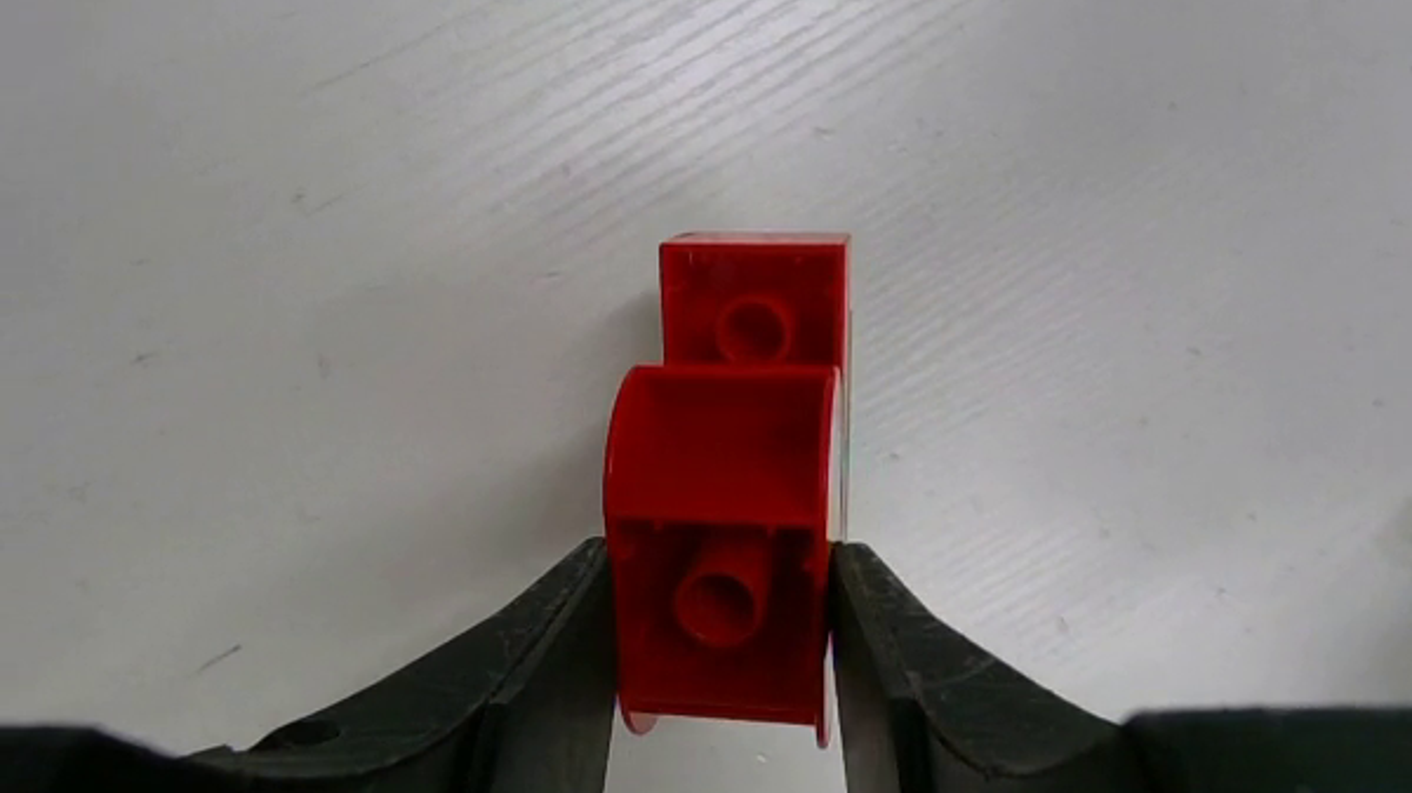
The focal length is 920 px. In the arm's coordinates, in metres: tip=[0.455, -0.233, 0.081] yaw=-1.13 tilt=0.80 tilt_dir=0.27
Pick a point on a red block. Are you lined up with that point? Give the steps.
Red block: pixel (718, 450)
Where the gripper would land if lowered straight down: (723, 558)
Error right in the image: about -0.003 m
Error up in the image: about 0.018 m
Image right, in the arm's axes = (cos(yaw), sin(yaw)) = (cos(-1.13), sin(-1.13)) = (0.427, -0.904)
Image up, in the arm's axes = (-sin(yaw), cos(yaw)) = (0.904, 0.427)
Move = error right * image right + error up * image up = -0.003 * (0.427, -0.904) + 0.018 * (0.904, 0.427) = (0.015, 0.010) m
Target = tip + move = (0.455, -0.233) + (0.015, 0.010) = (0.470, -0.223) m
Distance to move = sqrt(0.015^2 + 0.010^2) = 0.018 m
Lined up (within 0.02 m)? 0.018 < 0.02, so yes
